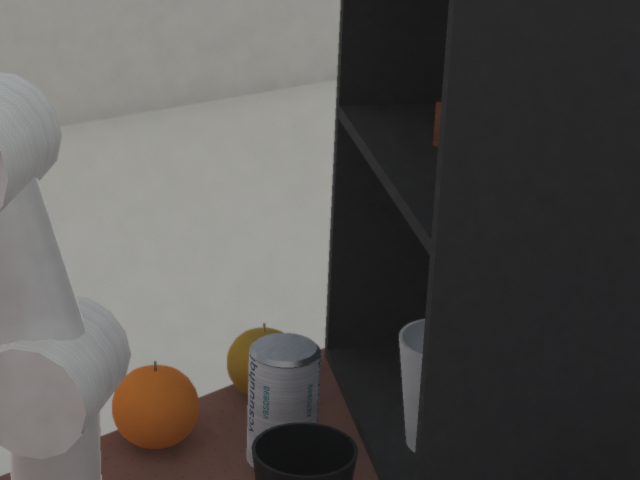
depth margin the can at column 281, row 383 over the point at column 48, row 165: 0.2 m.
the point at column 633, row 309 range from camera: 1.2 m.
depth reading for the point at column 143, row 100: 5.1 m.
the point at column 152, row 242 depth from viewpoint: 4.0 m.
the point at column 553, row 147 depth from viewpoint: 1.1 m.
